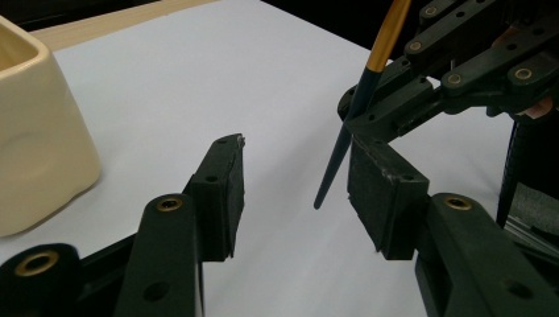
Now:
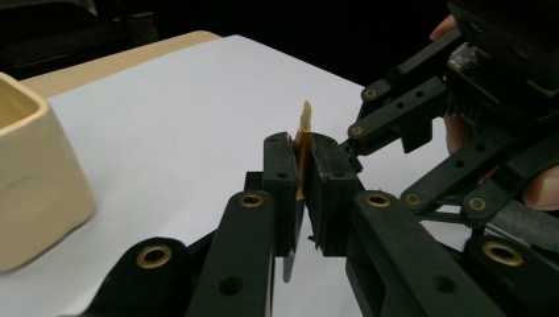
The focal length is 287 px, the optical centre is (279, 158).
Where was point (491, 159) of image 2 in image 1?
moved
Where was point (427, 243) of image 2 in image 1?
on the gripper
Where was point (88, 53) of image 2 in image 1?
[88, 13]
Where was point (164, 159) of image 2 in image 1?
[174, 124]
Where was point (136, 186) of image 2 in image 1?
[145, 152]
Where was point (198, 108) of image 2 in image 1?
[209, 72]
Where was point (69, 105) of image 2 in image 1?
[70, 61]
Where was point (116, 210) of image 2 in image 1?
[124, 176]
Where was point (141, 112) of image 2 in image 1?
[149, 73]
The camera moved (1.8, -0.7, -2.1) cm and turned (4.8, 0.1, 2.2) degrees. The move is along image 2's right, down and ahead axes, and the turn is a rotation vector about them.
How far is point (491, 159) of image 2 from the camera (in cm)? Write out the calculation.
Same point in image 1: it moved, so can't triangulate
Depth ≈ 11.8 cm
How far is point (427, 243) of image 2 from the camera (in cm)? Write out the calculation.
Same point in image 1: it moves with the camera, so can't triangulate
Depth ≈ 5.9 cm
